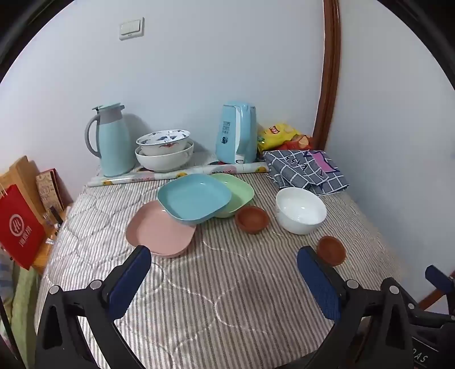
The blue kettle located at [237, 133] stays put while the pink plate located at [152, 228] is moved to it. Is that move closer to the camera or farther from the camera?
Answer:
farther
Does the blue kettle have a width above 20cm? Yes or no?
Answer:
No
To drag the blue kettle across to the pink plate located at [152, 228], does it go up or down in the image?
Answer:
down
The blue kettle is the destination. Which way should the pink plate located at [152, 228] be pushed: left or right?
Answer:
right
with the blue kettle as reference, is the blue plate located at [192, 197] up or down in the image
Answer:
down
